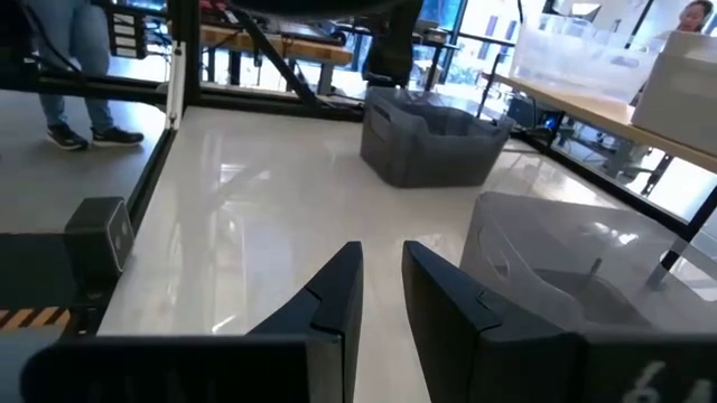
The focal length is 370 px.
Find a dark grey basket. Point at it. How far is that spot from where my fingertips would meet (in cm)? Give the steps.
Where the fingertips would meet: at (400, 268), depth ≈ 10.9 cm
Dark grey basket: at (431, 141), depth ≈ 46.9 cm
Forward = object depth − fingertip depth = 46.9 − 10.9 = 36.0 cm
Right of the fingertips ≈ 7.5 cm
Down from the fingertips ≈ -9.8 cm
Distance = √(forward² + right² + down²) = √(36.0² + 7.5² + (-9.8)²) = 38.1 cm
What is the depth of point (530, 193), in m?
0.589
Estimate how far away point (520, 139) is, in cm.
85.6
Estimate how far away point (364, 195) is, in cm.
46.3
